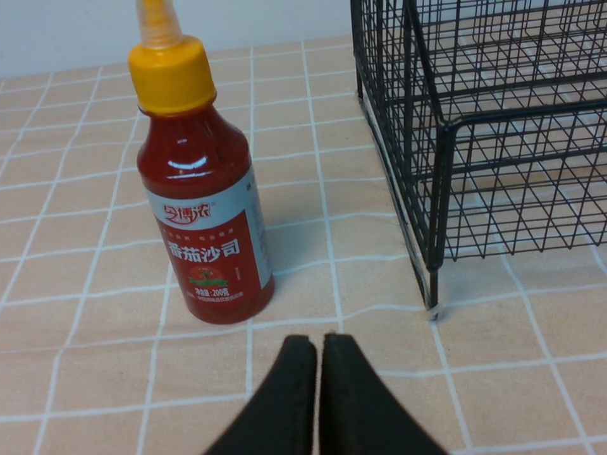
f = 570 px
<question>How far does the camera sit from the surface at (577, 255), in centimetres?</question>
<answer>31.9 centimetres</answer>
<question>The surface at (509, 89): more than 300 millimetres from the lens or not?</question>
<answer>yes</answer>
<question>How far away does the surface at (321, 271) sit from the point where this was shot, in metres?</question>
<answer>0.326 metres</answer>
